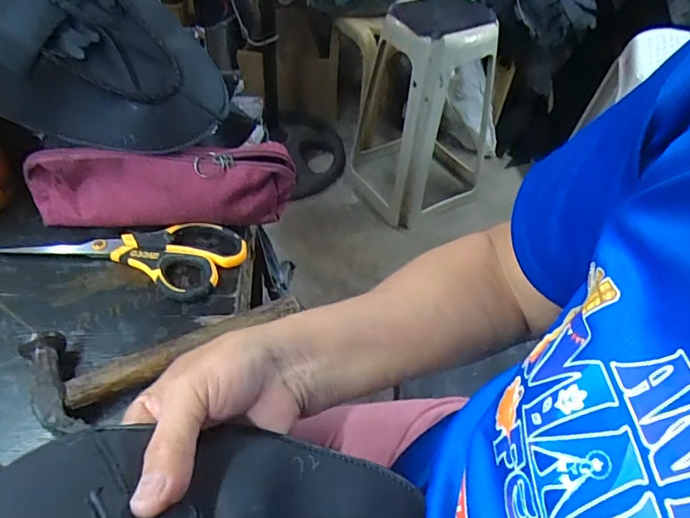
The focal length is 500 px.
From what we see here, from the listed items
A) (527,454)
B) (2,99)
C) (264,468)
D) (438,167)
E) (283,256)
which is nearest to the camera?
(527,454)

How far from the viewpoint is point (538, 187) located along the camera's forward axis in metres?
0.322

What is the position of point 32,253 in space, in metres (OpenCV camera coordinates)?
(-0.269, -0.005, 0.426)

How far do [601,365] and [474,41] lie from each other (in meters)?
1.083

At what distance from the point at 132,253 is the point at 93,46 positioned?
0.167 metres

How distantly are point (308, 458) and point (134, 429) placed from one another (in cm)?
9.1

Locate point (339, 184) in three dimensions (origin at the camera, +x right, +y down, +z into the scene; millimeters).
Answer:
(-18, -246, 1632)

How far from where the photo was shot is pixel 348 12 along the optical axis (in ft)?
4.762

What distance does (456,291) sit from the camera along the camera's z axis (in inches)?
13.43

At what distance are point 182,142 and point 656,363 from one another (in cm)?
37.4

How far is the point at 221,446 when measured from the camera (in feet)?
0.826

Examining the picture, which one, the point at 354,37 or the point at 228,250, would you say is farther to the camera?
the point at 354,37

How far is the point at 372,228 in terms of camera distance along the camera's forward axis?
156.1 cm

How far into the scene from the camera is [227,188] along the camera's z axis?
426 millimetres

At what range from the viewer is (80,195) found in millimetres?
437

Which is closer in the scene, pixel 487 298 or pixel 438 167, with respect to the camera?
pixel 487 298

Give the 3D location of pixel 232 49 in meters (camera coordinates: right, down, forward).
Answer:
(-0.457, -0.854, 2.020)

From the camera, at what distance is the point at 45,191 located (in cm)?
44.3

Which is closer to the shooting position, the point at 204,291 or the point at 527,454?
the point at 527,454

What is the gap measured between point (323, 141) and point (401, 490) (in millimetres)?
1564

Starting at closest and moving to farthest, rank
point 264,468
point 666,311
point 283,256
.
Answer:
point 666,311 → point 264,468 → point 283,256

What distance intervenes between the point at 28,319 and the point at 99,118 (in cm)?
16.8

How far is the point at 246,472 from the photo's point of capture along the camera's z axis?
9.81 inches
